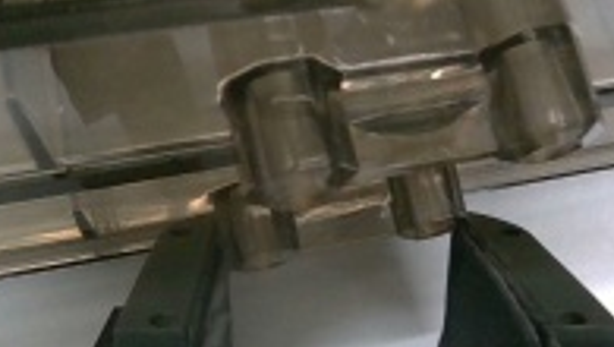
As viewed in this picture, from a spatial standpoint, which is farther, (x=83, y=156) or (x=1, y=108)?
(x=83, y=156)

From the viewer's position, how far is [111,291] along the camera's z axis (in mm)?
94

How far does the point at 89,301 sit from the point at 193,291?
0.030m

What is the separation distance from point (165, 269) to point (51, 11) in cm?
3.8

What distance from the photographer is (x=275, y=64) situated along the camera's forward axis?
0.200 feet

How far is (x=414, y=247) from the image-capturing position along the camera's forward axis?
0.116 meters

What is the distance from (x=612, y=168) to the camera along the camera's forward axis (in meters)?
0.130

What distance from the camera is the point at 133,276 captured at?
0.309ft

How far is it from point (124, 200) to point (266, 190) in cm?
3.0

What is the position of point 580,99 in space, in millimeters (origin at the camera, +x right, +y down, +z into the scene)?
(26, -7, 67)

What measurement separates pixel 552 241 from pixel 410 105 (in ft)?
0.213

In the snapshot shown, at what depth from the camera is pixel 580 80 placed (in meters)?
0.067

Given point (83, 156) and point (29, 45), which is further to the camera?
point (83, 156)

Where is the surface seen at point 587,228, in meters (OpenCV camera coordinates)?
(0.051, 0.010, 0.126)

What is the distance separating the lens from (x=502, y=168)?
0.351ft

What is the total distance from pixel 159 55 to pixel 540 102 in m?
0.036

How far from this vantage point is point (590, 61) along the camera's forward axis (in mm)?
81

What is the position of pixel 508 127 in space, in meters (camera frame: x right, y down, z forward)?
(0.019, -0.004, 0.068)

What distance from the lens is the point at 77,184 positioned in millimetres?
70
